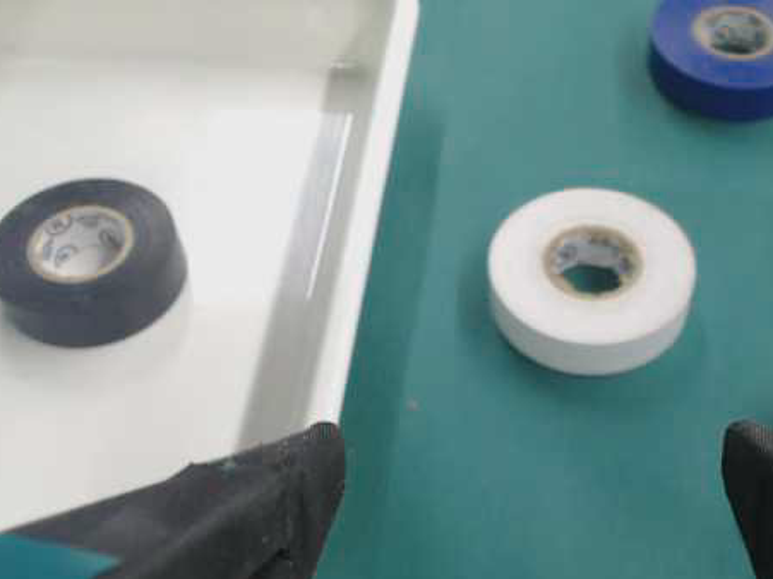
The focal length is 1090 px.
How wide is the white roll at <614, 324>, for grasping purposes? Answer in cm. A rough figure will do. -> 7 centimetres
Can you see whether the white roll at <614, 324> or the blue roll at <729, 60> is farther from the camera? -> the blue roll
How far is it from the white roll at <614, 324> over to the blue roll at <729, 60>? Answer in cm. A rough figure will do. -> 16 centimetres
